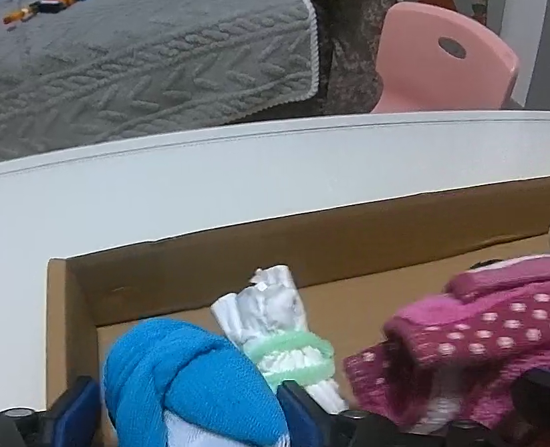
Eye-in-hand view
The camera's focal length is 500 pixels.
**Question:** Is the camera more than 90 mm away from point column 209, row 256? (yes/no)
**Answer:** Yes.

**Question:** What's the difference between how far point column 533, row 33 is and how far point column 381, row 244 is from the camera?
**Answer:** Around 967 mm, I think.

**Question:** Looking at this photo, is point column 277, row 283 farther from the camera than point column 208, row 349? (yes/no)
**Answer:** Yes.

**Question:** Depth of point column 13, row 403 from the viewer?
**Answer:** It's roughly 190 mm from the lens.

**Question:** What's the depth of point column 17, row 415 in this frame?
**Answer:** Roughly 93 mm from the viewpoint.

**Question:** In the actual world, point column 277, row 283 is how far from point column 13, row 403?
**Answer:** approx 128 mm

